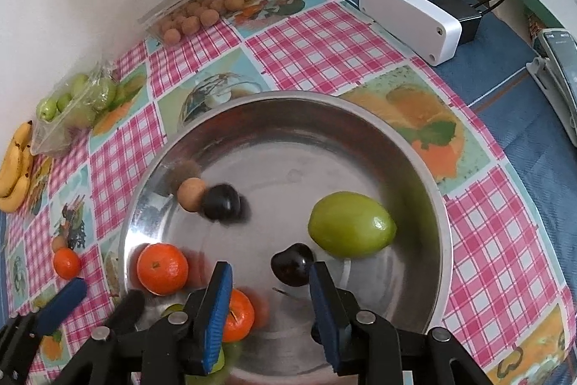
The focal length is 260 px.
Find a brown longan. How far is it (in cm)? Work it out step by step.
Location: (192, 194)
Opposite edges: (183, 209), (197, 177)
Apparent size = √((197 - 183)² + (209 - 177)²) = 35 px
True size ≈ 2.7 cm
Depth = focal length × true size / apparent size = 260 × 2.7 / 35 = 20.1 cm
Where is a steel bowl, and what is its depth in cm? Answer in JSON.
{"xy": [431, 183], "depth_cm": 12.9}
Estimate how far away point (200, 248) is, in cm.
20.0
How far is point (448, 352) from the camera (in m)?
0.053
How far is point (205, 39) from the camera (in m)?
0.278
